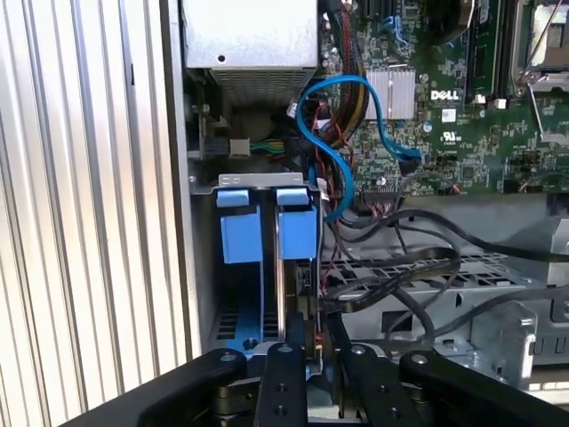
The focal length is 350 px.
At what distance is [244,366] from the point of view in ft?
0.326

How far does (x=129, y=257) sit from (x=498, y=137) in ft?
1.212

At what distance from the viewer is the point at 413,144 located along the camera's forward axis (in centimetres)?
32.6

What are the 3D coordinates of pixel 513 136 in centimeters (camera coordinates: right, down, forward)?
(22.0, -7.8, 33.4)

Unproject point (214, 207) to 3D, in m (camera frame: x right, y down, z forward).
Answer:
(-0.039, -0.006, 0.197)

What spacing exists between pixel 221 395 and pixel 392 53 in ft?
1.016

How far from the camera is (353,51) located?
239 millimetres

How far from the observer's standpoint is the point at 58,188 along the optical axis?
1.050 ft

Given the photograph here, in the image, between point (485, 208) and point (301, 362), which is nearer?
point (301, 362)

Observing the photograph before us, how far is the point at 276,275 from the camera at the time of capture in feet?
0.665

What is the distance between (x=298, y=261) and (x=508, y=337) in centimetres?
15.3

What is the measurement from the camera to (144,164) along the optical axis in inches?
12.84

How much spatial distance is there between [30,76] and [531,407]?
39.2cm

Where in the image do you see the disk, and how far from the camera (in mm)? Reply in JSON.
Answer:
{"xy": [283, 293], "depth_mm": 202}

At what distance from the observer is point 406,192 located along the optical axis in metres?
0.334

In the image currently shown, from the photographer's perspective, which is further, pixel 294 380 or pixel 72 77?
pixel 72 77

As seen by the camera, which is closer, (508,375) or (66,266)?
(508,375)

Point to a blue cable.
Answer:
(333, 151)

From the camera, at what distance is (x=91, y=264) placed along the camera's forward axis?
0.334m
